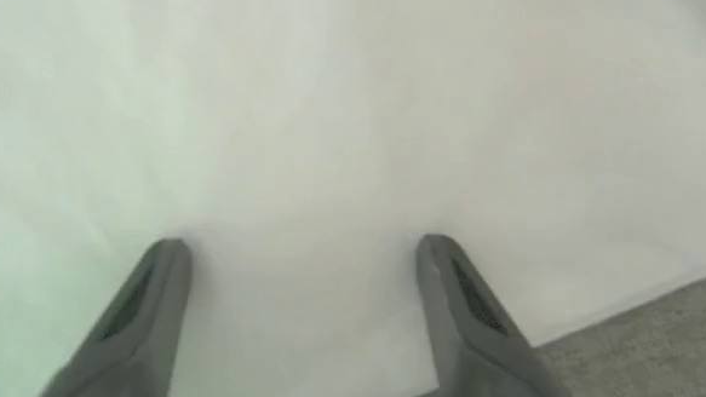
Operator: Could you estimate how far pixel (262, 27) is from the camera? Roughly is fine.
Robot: 113 mm.
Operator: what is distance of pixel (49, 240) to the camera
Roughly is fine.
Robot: 105 mm.
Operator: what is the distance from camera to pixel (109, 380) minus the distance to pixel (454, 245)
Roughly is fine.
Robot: -31 mm.
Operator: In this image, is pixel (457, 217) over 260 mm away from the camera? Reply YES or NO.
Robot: NO.
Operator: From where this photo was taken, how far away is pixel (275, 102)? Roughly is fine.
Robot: 110 mm.
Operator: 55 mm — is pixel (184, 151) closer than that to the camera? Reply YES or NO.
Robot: NO.
